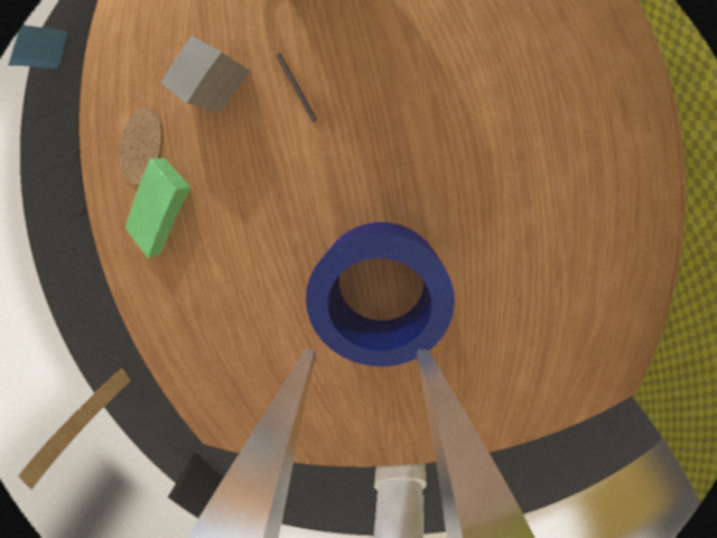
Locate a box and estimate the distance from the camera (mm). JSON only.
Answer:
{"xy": [156, 206], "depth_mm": 203}

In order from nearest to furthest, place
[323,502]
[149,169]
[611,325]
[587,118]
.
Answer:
[587,118] < [149,169] < [611,325] < [323,502]

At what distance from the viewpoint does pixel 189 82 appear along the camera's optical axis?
0.14 m

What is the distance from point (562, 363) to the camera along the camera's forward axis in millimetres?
238

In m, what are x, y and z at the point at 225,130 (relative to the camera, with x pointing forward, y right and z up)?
(0.195, -0.124, 0.130)

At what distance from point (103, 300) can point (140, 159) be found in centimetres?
203.1

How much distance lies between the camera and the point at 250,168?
206 mm

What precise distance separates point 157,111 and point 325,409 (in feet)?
1.37

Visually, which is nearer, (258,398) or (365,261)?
(365,261)

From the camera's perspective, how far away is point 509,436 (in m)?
0.29

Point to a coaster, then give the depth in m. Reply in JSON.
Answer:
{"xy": [140, 144], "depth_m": 0.201}

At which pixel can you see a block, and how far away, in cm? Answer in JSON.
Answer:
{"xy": [204, 76], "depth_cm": 13.6}

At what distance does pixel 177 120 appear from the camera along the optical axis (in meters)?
0.19

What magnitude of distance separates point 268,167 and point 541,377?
38.4 centimetres

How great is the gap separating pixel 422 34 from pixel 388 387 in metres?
0.35

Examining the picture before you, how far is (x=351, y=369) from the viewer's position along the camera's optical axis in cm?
26.6

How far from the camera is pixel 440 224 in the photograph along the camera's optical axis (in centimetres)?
20.5

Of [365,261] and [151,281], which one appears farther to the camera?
[151,281]

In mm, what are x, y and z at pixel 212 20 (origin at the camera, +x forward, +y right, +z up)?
(151, -157, 266)

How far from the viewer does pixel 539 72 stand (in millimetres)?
144
